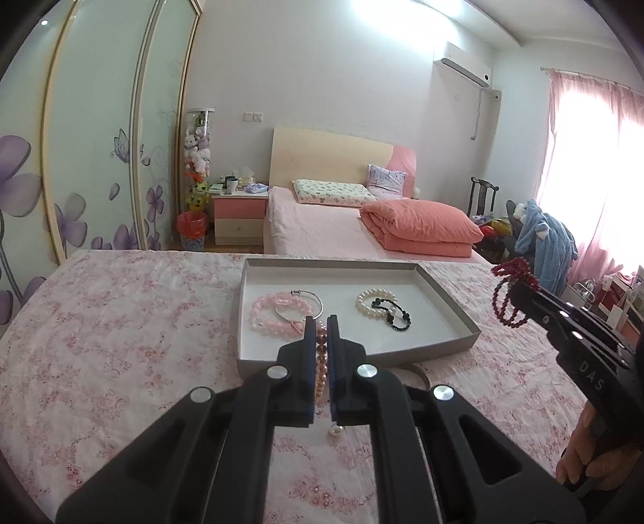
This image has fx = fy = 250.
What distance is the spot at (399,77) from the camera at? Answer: approx. 1.923 m
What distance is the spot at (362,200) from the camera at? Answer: approx. 1.944 m
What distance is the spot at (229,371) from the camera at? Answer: approx. 0.238 m
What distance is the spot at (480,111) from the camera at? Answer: approx. 2.221 m
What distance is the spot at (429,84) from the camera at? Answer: approx. 1.995 m
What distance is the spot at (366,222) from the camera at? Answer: approx. 1.646 m
